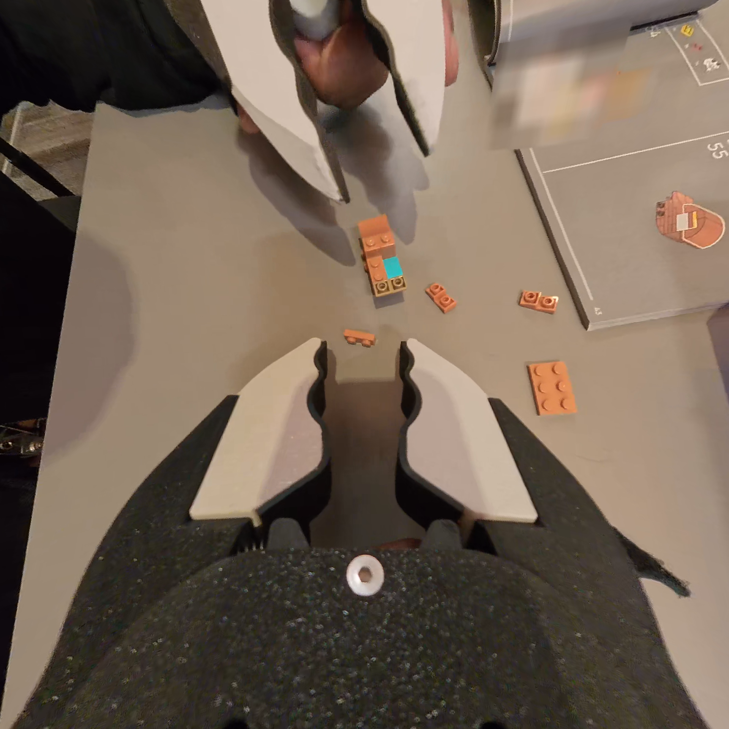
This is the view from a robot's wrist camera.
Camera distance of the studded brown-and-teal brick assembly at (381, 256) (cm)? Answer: About 15.8 cm.
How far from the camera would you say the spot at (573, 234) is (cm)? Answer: I'd say 16.0 cm.
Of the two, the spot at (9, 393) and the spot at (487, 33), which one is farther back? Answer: The spot at (487, 33), I'd say.
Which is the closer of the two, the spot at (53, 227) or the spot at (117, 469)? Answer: The spot at (117, 469) is closer.
